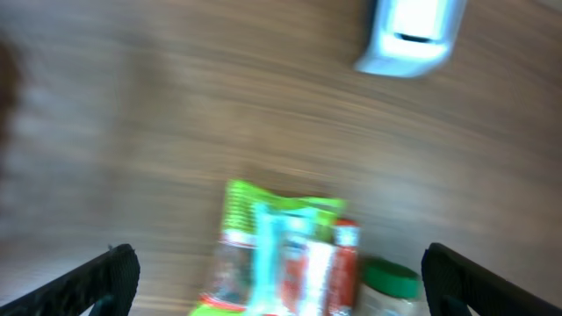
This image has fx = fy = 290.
Q: hey, quick one: which side does the jar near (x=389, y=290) need to scoot toward to be centred horizontally in the picture?
A: left
Q: Horizontally, does moving the gripper right lead away from the green packet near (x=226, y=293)?
A: Yes
